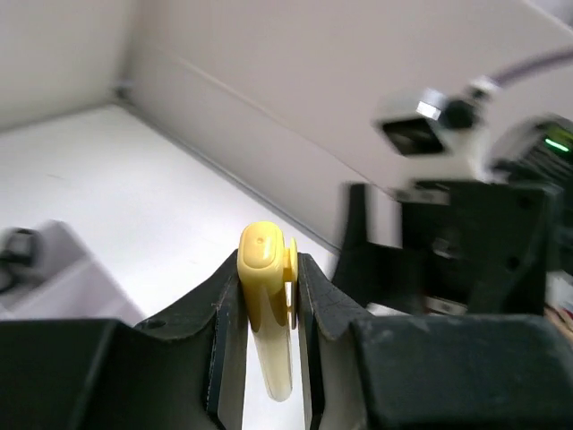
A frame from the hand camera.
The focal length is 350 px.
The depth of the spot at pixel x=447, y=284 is 9 inches.
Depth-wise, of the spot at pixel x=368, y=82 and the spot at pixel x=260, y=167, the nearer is the spot at pixel x=368, y=82.
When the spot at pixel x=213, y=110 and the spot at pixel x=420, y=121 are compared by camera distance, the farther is the spot at pixel x=213, y=110.
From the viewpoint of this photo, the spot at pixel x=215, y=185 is 29 inches away.
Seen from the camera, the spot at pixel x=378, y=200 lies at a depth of 30 inches.
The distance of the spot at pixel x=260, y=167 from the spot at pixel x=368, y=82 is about 12 inches.
